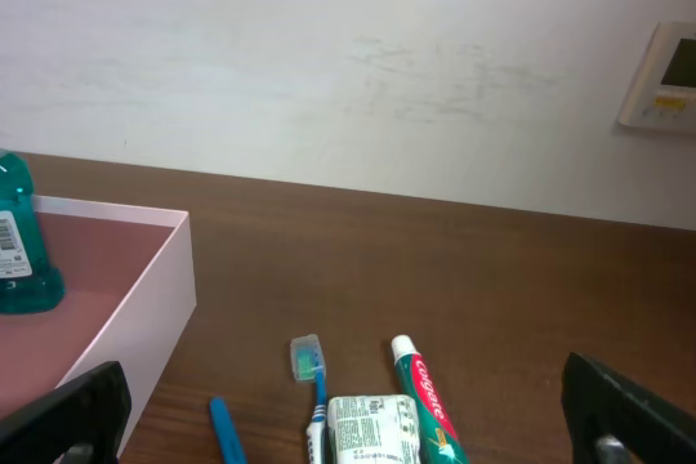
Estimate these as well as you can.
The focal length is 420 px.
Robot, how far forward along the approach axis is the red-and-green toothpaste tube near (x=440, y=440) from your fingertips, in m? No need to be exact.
0.11
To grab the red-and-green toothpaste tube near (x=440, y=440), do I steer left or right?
right
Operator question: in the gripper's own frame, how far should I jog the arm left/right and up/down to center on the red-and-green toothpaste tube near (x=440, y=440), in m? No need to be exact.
right by 0.07, then down by 0.15
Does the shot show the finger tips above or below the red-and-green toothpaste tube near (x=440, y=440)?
above
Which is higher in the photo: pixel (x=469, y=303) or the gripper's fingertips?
pixel (x=469, y=303)
